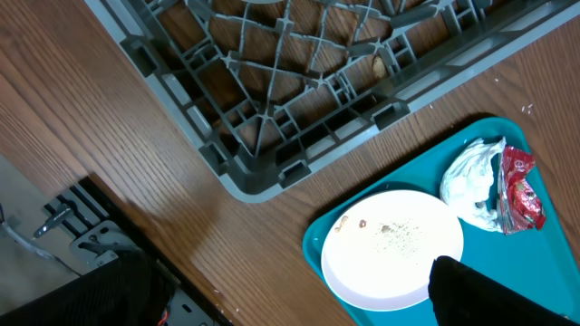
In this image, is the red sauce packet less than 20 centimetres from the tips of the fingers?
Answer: No.
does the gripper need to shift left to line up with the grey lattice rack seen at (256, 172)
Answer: Yes.
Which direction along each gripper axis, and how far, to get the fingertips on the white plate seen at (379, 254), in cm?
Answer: Right by 12.0 centimetres / down by 21.4 centimetres / forward by 23.3 centimetres.
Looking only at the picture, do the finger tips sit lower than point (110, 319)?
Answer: No.
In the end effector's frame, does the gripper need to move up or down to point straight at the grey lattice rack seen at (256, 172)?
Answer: Down.
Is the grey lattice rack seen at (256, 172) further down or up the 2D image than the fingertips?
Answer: Up.
